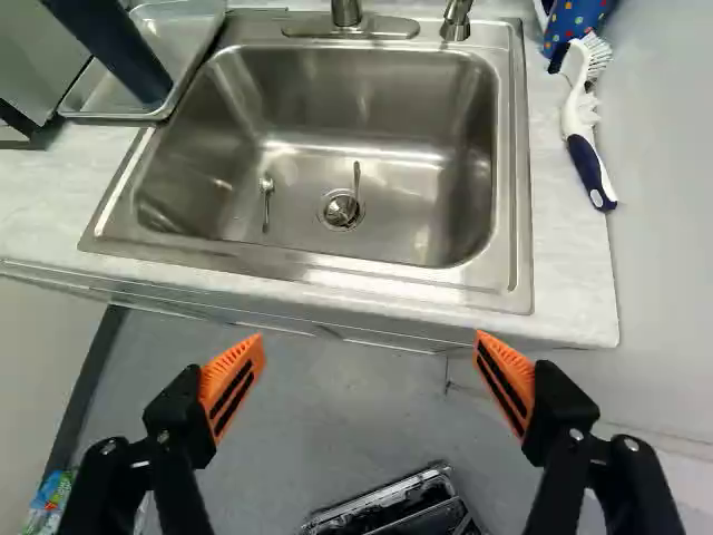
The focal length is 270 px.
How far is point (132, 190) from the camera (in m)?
0.402
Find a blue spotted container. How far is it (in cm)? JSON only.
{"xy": [574, 21], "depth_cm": 35.9}
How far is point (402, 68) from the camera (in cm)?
48.2
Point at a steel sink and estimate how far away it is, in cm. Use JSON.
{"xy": [334, 122], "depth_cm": 60.5}
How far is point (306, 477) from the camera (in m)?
0.959
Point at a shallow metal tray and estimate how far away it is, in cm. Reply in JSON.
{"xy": [184, 39], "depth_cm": 51.3}
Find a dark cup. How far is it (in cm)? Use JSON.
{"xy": [110, 45], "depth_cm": 36.0}
